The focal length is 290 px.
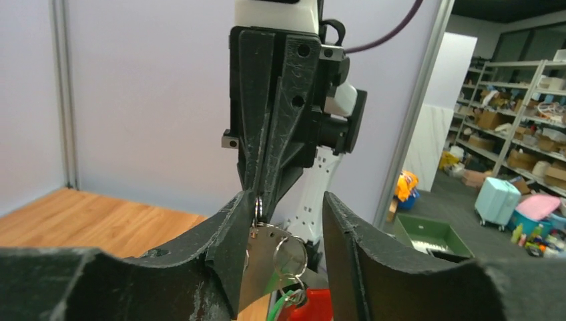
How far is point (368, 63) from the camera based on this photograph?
2.564 ft

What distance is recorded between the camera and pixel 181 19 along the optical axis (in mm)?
787

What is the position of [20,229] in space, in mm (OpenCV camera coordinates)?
(-650, 161, 693)

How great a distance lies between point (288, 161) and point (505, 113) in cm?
566.1

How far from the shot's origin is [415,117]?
0.81 metres

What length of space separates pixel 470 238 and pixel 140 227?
3.10 m

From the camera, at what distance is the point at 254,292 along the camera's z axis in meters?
0.16

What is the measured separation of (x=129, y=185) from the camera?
0.96 m

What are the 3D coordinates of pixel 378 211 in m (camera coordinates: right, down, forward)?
(0.285, 0.152, 0.906)

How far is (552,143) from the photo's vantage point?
3.81 metres

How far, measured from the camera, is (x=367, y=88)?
2.630 ft

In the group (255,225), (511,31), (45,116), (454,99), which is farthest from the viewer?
(511,31)

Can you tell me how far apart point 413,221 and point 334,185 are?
0.32m

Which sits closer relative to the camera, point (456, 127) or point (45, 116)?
point (45, 116)

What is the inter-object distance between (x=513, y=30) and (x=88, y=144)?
6685 millimetres

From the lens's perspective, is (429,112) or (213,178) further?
(429,112)

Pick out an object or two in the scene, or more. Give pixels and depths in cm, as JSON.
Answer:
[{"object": "grey plate", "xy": [262, 267], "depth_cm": 15.8}]

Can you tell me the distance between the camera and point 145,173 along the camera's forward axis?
942 millimetres
